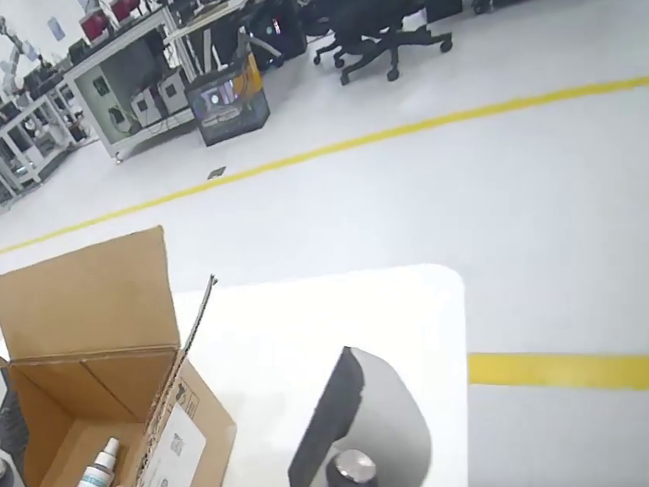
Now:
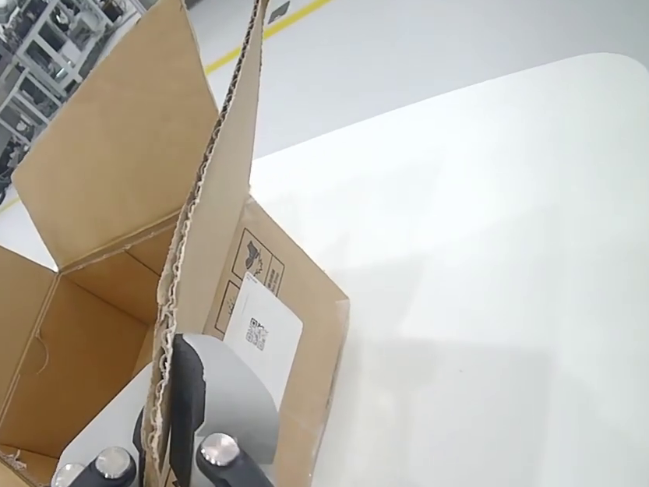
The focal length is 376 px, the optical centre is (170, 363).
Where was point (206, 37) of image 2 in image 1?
[159, 173]
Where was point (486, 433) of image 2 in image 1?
out of view
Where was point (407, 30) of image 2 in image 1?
[317, 204]
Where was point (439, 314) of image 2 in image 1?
hidden
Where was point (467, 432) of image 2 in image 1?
out of view
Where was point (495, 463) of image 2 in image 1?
out of view
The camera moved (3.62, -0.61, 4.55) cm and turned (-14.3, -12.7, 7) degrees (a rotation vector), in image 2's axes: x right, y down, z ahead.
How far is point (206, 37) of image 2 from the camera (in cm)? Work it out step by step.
Match in image 1: (159, 173)
Lens distortion: too large to triangulate
Depth ≈ 248.0 cm
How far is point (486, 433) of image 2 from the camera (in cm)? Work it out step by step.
Match in image 1: out of view, so can't triangulate
Depth ≈ 24.3 cm
